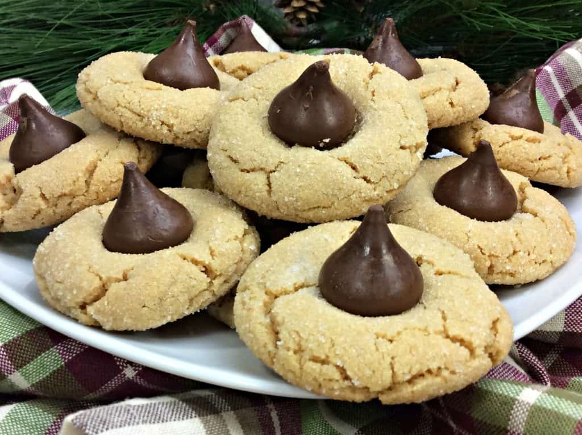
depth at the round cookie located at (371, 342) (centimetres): 18.5
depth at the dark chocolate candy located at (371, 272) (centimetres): 19.2
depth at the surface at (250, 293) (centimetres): 20.2
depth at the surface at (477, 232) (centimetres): 22.6
